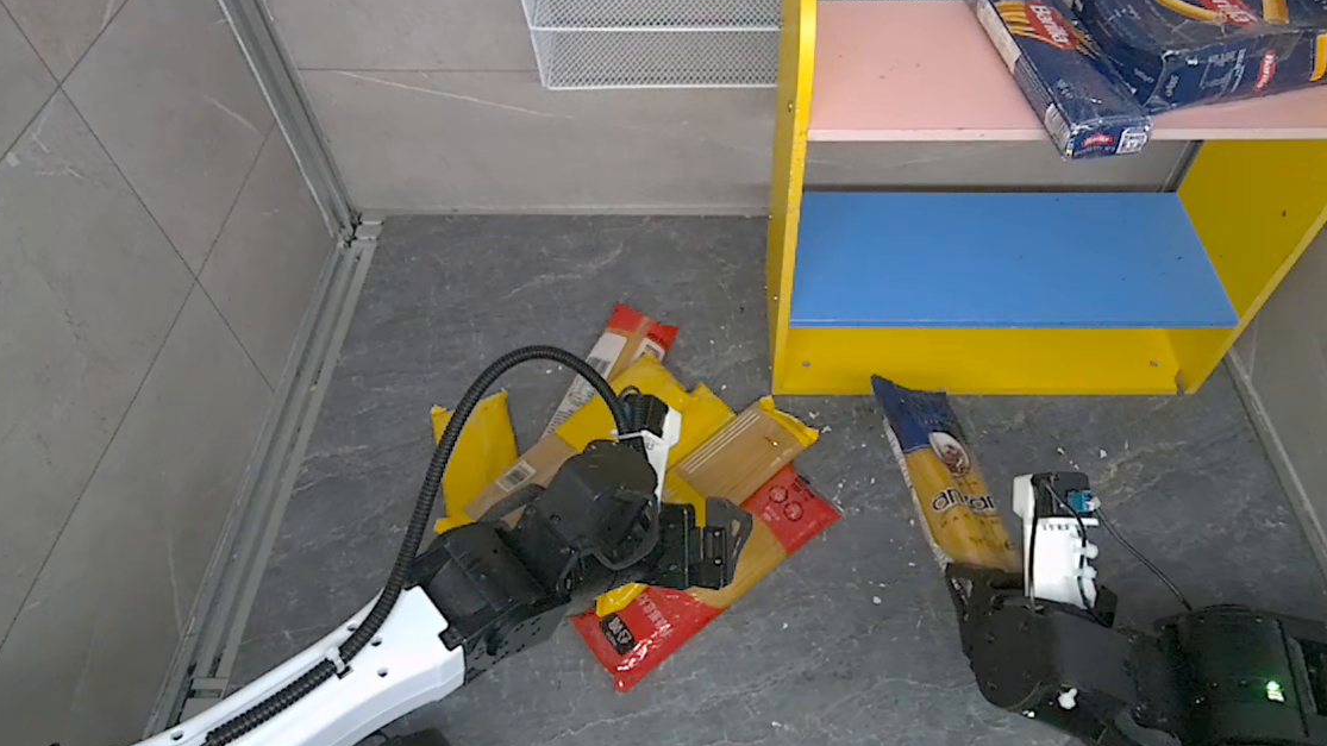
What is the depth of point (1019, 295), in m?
0.958
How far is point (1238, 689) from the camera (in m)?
0.451
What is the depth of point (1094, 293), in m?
0.959
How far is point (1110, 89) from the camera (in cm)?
70.4
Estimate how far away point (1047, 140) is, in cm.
71.9
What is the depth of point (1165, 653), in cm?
49.6
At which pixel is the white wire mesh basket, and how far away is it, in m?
(663, 20), 0.898 m
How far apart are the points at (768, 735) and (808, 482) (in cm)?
25.9
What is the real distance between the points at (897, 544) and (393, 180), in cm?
83.2
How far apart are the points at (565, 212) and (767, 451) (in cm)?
48.8
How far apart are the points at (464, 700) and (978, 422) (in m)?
0.626
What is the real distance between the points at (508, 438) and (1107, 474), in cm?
67.9
